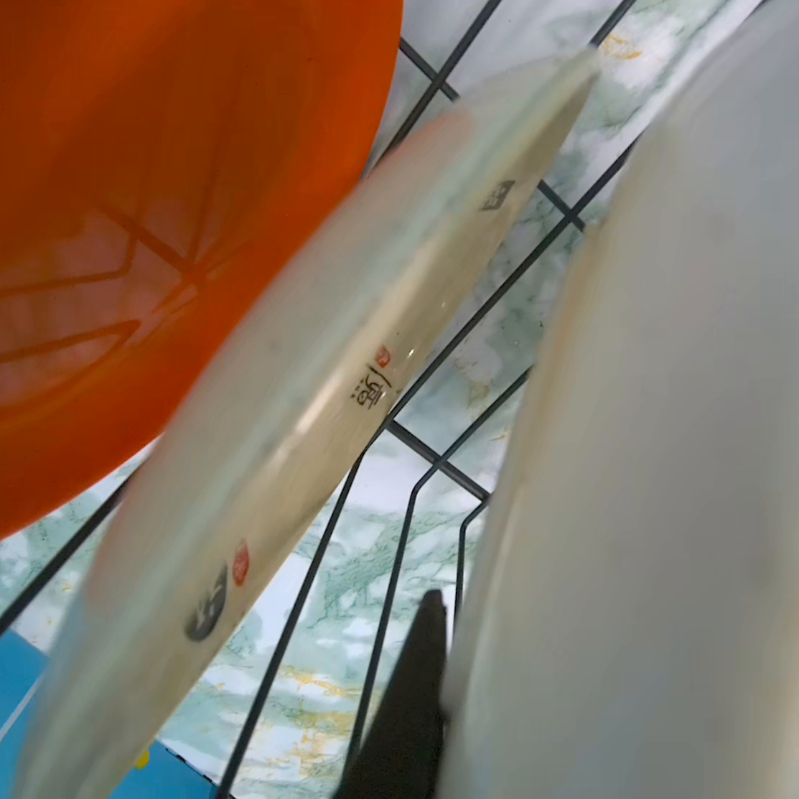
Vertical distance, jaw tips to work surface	4.3 in
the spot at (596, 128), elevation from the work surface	0.0 in
